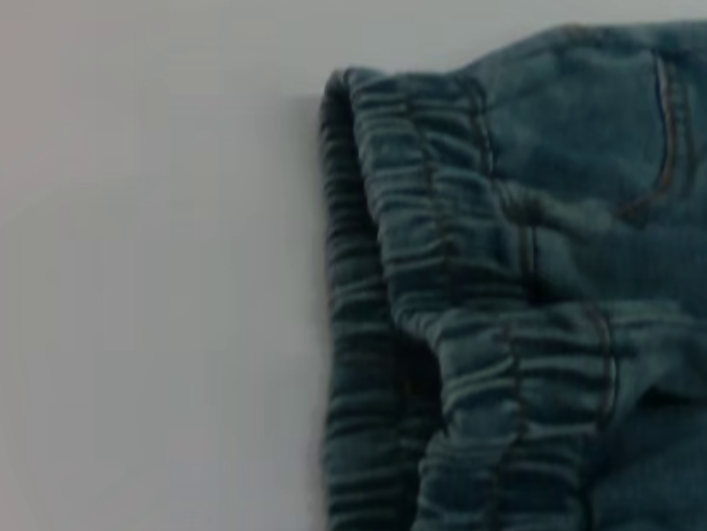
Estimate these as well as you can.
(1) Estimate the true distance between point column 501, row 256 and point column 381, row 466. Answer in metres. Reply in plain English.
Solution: Close to 0.079 m.
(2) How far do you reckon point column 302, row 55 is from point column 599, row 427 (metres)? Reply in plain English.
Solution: Approximately 0.195 m.
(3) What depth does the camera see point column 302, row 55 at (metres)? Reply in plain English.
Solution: The camera is 0.395 m from point column 302, row 55.
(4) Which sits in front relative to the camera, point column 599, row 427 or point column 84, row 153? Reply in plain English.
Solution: Point column 599, row 427.
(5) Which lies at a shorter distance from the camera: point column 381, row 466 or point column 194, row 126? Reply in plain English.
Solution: Going with point column 381, row 466.
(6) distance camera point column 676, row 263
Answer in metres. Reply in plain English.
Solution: I'd estimate 0.326 m.
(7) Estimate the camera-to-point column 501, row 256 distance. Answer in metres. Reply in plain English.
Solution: It's roughly 0.322 m from the lens.
